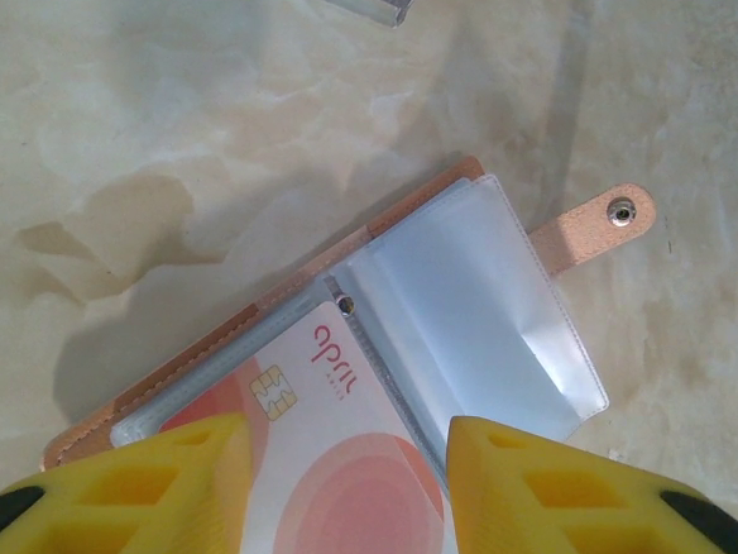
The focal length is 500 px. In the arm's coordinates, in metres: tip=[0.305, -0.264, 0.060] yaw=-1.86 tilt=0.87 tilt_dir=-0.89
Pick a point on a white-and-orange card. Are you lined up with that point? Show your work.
White-and-orange card: pixel (344, 487)
Where the gripper would land, going straight down: (273, 424)
Error right in the image ≈ 0.022 m
Error up in the image ≈ -0.017 m
Image right, in the arm's axes = (cos(yaw), sin(yaw)) = (cos(-1.86), sin(-1.86)) = (-0.285, -0.958)
Image up, in the arm's axes = (-sin(yaw), cos(yaw)) = (0.958, -0.285)
Move = error right * image right + error up * image up = 0.022 * (-0.285, -0.958) + (-0.017) * (0.958, -0.285) = (-0.023, -0.016) m
New position = tip + move = (0.305, -0.264) + (-0.023, -0.016) = (0.282, -0.280) m
Length of the move = sqrt((-0.023)^2 + (-0.016)^2) = 0.028 m
Lined up (within 0.02 m)? 0.028 >= 0.02, so no
